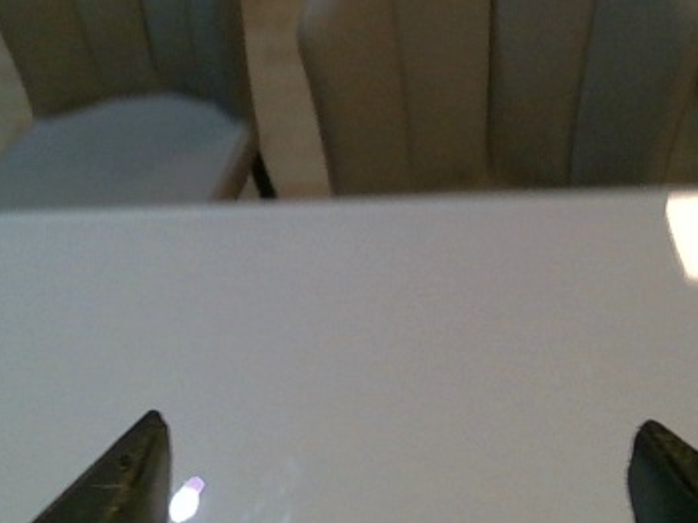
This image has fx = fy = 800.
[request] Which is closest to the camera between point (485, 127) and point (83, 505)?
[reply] point (83, 505)
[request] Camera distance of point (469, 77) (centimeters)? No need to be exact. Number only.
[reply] 103
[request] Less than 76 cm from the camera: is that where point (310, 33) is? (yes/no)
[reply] no
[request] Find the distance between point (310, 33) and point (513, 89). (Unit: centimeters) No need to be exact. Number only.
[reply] 27
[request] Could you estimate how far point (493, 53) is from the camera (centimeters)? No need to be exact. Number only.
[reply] 102
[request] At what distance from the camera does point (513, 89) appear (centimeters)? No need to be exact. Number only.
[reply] 103
